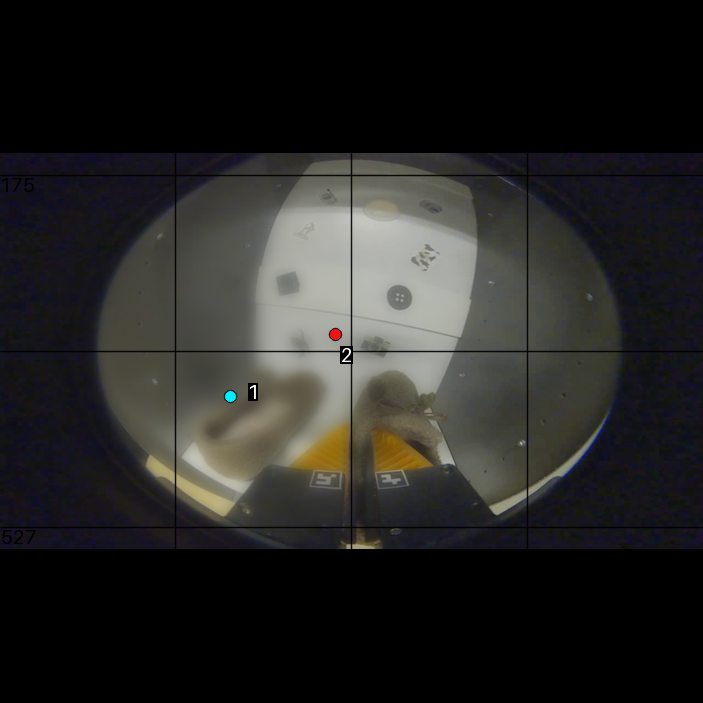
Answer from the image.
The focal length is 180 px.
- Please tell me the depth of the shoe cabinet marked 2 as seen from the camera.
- roughly 27.4 cm
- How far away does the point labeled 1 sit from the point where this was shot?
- roughly 23.4 cm
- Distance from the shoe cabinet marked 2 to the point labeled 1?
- roughly 20.8 cm
